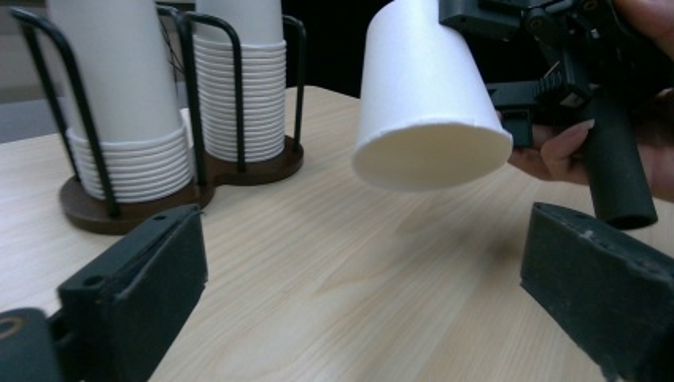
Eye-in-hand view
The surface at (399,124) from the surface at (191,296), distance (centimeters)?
11
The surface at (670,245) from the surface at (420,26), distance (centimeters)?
29
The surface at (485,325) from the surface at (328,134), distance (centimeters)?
28
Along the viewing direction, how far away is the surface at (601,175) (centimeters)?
18
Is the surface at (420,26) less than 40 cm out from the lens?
yes
